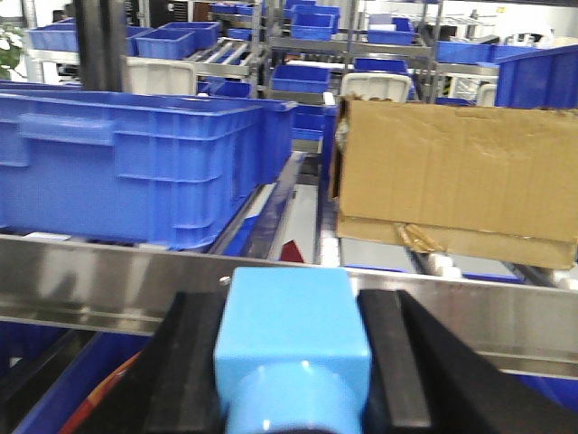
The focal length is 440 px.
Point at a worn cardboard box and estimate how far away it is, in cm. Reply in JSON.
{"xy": [476, 181], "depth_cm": 57.7}
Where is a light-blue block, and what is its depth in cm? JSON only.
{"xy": [293, 353], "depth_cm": 8.3}
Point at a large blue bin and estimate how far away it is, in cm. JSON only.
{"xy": [105, 166], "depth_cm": 51.6}
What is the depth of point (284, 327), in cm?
9.0
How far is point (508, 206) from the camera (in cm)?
57.7
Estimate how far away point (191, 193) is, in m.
0.518
